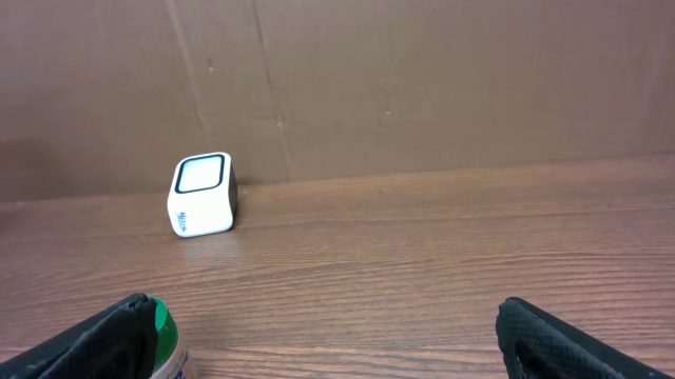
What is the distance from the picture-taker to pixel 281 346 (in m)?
0.312

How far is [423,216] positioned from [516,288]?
165 mm

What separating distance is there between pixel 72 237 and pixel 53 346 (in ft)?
2.056

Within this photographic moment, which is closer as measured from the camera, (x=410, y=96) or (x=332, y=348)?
(x=332, y=348)

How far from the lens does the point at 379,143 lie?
60.7 cm

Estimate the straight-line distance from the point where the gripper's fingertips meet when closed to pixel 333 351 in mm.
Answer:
234

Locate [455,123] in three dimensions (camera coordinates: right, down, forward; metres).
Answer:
(0.204, -0.109, 0.576)

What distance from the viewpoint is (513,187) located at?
20.67 inches

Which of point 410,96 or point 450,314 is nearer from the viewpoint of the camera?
point 450,314

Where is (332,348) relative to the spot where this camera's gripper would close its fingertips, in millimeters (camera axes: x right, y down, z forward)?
(-1, 108, 208)

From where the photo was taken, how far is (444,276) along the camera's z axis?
1.207 feet

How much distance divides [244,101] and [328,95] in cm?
15.1

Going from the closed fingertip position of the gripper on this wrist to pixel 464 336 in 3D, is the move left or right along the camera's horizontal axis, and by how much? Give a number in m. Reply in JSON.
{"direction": "right", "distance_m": 0.114}

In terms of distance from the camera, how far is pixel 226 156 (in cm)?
56.0

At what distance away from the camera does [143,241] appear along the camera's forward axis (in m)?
0.519

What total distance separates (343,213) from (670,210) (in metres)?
0.417

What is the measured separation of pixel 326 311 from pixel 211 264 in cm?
18.1

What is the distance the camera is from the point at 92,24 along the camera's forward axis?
22.47 inches

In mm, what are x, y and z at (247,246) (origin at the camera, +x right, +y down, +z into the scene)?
(-119, 80, 468)

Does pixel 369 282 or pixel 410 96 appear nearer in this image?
pixel 369 282

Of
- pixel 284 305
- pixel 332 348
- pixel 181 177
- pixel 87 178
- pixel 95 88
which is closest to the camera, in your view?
pixel 332 348

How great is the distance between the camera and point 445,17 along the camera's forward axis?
1.668ft

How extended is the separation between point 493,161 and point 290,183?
14.38 inches

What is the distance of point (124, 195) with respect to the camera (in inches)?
27.59

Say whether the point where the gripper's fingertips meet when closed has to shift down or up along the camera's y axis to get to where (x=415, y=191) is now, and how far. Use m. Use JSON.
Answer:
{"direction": "up", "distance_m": 0.030}

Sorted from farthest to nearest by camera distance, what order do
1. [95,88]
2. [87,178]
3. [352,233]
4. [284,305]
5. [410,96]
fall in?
[87,178], [95,88], [410,96], [352,233], [284,305]

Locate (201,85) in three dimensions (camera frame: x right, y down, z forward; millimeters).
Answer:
(-232, -180, 596)
